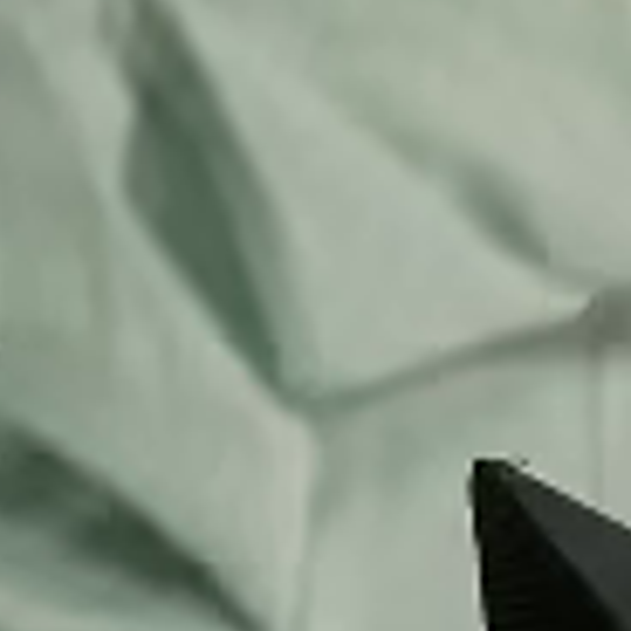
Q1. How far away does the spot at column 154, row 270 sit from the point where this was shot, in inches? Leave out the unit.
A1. 11.0

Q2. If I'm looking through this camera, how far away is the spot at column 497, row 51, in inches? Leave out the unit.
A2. 12.6

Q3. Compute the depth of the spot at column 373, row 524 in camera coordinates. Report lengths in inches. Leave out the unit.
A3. 12.5

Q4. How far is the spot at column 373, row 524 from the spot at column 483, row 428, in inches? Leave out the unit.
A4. 1.2

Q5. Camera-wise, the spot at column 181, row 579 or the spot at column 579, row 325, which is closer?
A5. spot at column 181, row 579

